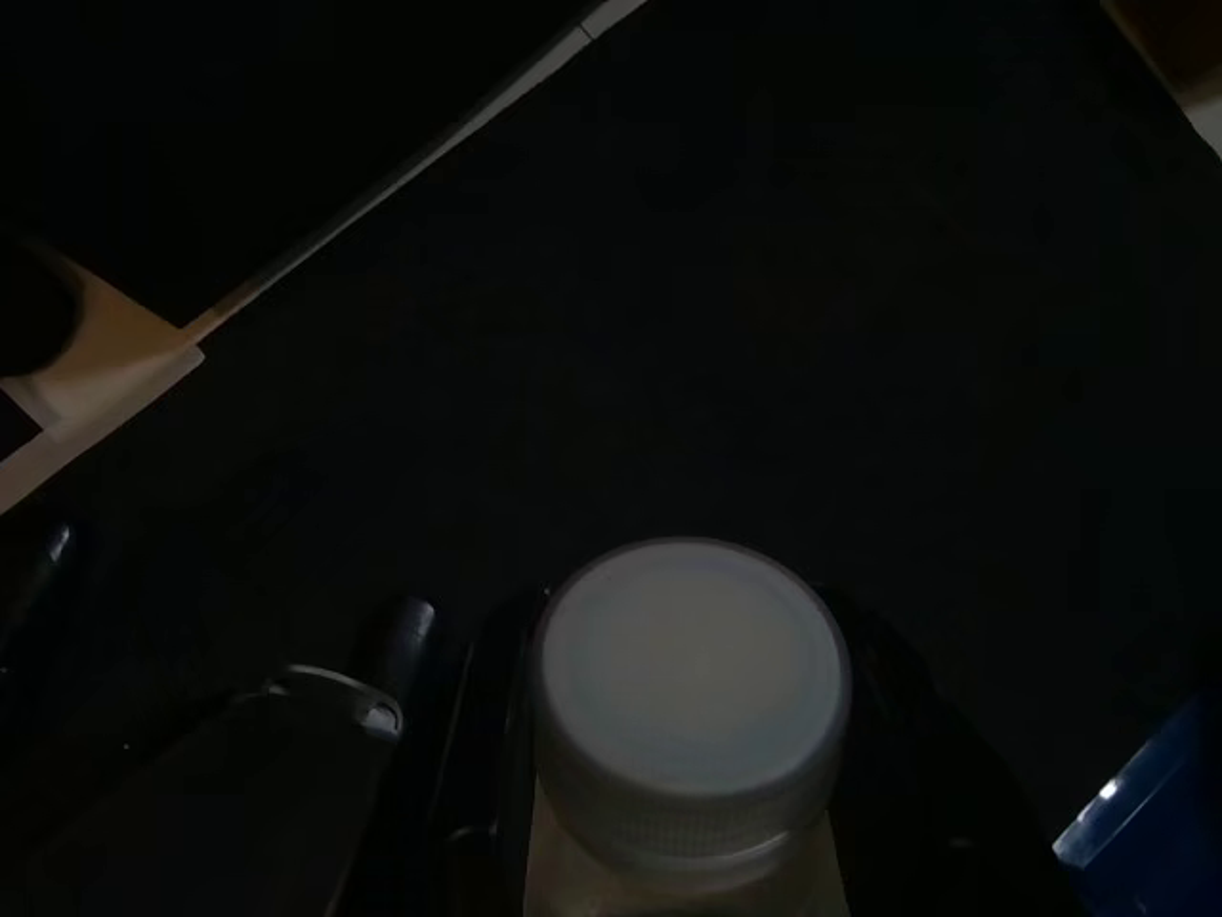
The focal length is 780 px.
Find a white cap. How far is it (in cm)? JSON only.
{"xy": [694, 663], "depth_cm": 7.8}
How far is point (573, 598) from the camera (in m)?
0.083
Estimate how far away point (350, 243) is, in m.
0.587
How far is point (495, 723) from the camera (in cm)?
7.4
